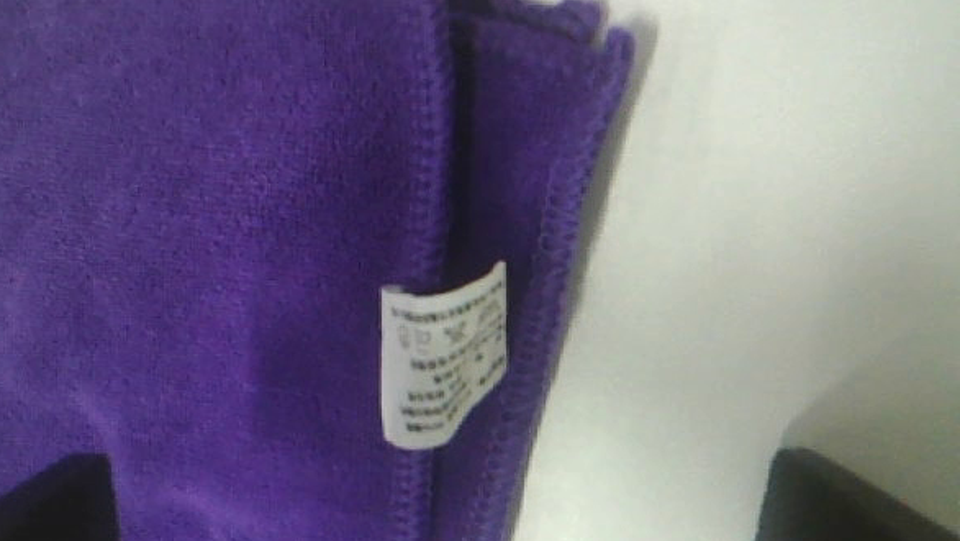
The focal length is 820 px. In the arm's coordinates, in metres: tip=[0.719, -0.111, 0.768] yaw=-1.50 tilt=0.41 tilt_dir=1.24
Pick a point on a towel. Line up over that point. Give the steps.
Towel: pixel (172, 310)
Spot straight below the gripper: (492, 444)
Gap right in the image ≈ -0.066 m
Gap up in the image ≈ 0.019 m
Image right, in the arm's axes = (cos(yaw), sin(yaw)) = (cos(-1.50), sin(-1.50)) = (0.071, -0.997)
Image up, in the arm's axes = (-sin(yaw), cos(yaw)) = (0.997, 0.071)
Move = gap right · image right + gap up · image up = -0.066 · (0.071, -0.997) + 0.019 · (0.997, 0.071) = (0.014, 0.067) m
Target = tip + move = (0.719, -0.111) + (0.014, 0.067) = (0.733, -0.044) m
Distance to move = √(0.014² + 0.067²) = 0.068 m
Lined up before moving (within 0.02 m)? 0.068 ≥ 0.02, so no
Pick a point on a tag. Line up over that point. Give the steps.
Tag: pixel (444, 358)
Spot straight below the gripper: (492, 444)
Gap right in the image ≈ -0.004 m
Gap up in the image ≈ 0.020 m
Image right, in the arm's axes = (cos(yaw), sin(yaw)) = (cos(-1.50), sin(-1.50)) = (0.071, -0.997)
Image up, in the arm's axes = (-sin(yaw), cos(yaw)) = (0.997, 0.071)
Move = gap right · image right + gap up · image up = -0.004 · (0.071, -0.997) + 0.020 · (0.997, 0.071) = (0.020, 0.005) m
Target = tip + move = (0.719, -0.111) + (0.020, 0.005) = (0.739, -0.106) m
Distance to move = √(0.020² + 0.005²) = 0.021 m
Lined up before moving (within 0.02 m)? 0.021 ≥ 0.02, so no
